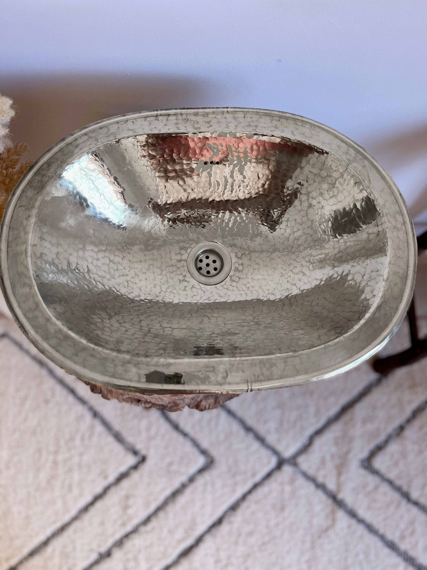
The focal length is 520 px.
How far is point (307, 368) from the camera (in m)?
0.536
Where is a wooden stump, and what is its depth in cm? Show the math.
Position in the image: (162, 399)
Endpoints: (78, 378), (238, 394)
Size in the image = sqrt((238 - 78)**2 + (394 - 378)**2) = 161 px
True size ~ 23.0 cm
Distance from the camera = focal length * true size / size in the image = 520 * 23.0 / 161 = 74.3 cm
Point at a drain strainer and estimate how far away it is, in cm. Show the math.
Position in the image: (209, 263)
Endpoints: (188, 256), (230, 270)
Size in the image = sqrt((230 - 188)**2 + (270 - 256)**2) = 44 px
True size ~ 6.0 cm
Distance from the camera = focal length * true size / size in the image = 520 * 6.0 / 44 = 70.9 cm
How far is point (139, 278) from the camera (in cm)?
67.6
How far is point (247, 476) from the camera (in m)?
1.013
